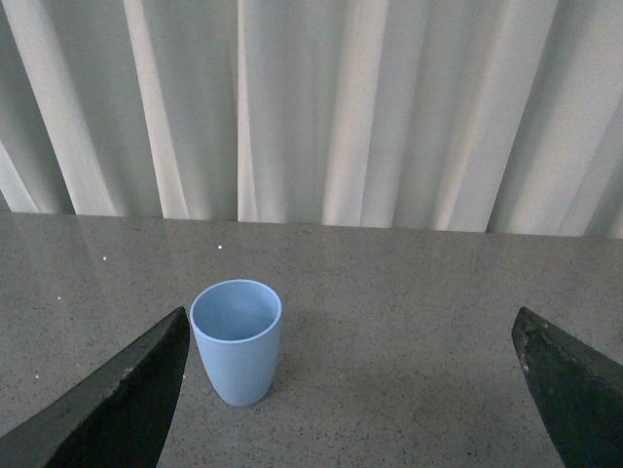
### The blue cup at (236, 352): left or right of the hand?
Left.

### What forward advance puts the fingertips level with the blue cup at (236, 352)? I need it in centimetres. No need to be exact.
15 cm more.

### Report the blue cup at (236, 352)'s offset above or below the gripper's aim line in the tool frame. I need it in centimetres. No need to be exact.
It's 17 cm down.

